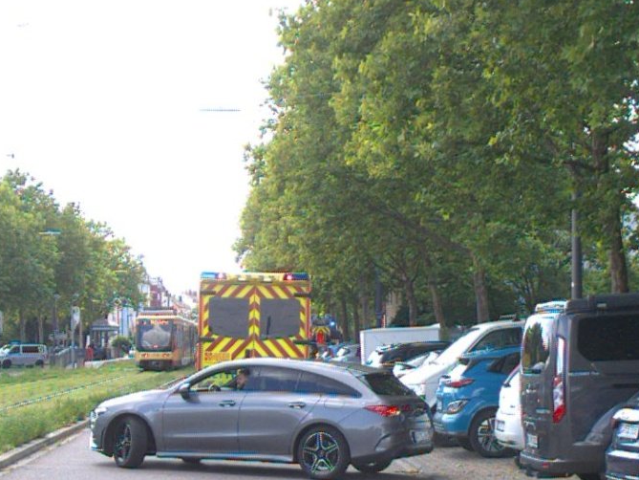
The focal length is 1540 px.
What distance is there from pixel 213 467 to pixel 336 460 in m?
2.28

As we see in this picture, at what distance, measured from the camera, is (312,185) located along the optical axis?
58.1 metres

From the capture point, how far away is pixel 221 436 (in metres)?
19.5

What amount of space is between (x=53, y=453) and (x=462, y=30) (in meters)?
8.22

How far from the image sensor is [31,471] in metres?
18.8

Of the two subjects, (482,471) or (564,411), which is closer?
(564,411)

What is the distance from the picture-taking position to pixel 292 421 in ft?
62.8

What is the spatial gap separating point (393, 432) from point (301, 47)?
5.97 metres

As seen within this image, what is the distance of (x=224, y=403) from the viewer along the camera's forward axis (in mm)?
19526

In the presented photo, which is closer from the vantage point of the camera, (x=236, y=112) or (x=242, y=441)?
(x=242, y=441)

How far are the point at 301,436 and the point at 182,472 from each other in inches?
62.9

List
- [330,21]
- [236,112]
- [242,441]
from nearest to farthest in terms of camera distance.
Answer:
[242,441] → [330,21] → [236,112]

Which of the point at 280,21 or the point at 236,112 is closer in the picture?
the point at 280,21

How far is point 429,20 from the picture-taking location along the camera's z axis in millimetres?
18625

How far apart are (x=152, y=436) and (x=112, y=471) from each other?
125 cm

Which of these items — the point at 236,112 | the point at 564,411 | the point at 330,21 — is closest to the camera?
the point at 564,411

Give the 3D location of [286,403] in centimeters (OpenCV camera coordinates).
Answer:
(-42, 194, 1921)

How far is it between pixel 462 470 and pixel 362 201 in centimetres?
3822

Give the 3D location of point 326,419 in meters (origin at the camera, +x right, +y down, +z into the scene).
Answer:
(0.09, 2.10, 18.91)

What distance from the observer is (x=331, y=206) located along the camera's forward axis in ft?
192

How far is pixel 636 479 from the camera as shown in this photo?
13.4 meters

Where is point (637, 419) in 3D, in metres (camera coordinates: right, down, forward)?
(2.79, 1.49, 13.41)

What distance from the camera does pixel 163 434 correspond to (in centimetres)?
1986
